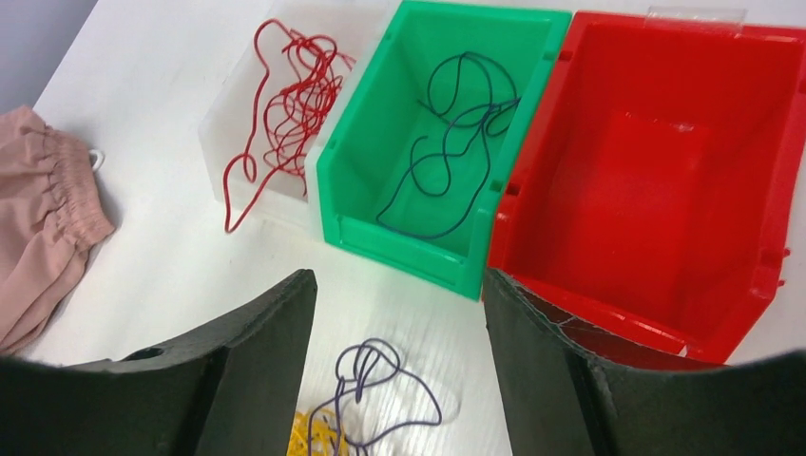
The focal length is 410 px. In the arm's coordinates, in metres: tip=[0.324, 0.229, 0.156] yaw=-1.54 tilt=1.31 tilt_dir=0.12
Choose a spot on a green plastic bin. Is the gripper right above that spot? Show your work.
Green plastic bin: pixel (437, 30)
Spot straight below the gripper: (467, 334)
Gap right in the image ≈ 0.005 m (measured in the arm's xy plane; from this camera angle, the point appears left of the landing spot)
Gap up in the image ≈ 0.203 m
Image right, in the arm's axes = (cos(yaw), sin(yaw)) = (cos(-1.54), sin(-1.54)) = (0.031, -1.000)
Image up, in the arm's axes = (-sin(yaw), cos(yaw)) = (1.000, 0.031)
Move = gap right × image right + gap up × image up = 0.005 × (0.031, -1.000) + 0.203 × (1.000, 0.031) = (0.203, 0.001) m
Goal = tip + move = (0.324, 0.229) + (0.203, 0.001) = (0.527, 0.230) m
Distance to move = √(0.203² + 0.001²) = 0.203 m
Lined up (within 0.02 m)? 0.203 ≥ 0.02, so no
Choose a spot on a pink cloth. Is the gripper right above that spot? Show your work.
Pink cloth: pixel (54, 223)
Spot straight below the gripper: (467, 334)
Gap right in the image ≈ -0.396 m
Gap up in the image ≈ 0.122 m
Image right, in the arm's axes = (cos(yaw), sin(yaw)) = (cos(-1.54), sin(-1.54)) = (0.031, -1.000)
Image up, in the arm's axes = (-sin(yaw), cos(yaw)) = (1.000, 0.031)
Move = gap right × image right + gap up × image up = -0.396 × (0.031, -1.000) + 0.122 × (1.000, 0.031) = (0.110, 0.400) m
Goal = tip + move = (0.324, 0.229) + (0.110, 0.400) = (0.434, 0.629) m
Distance to move = √(0.110² + 0.400²) = 0.415 m
Lined up (within 0.02 m)? 0.415 ≥ 0.02, so no
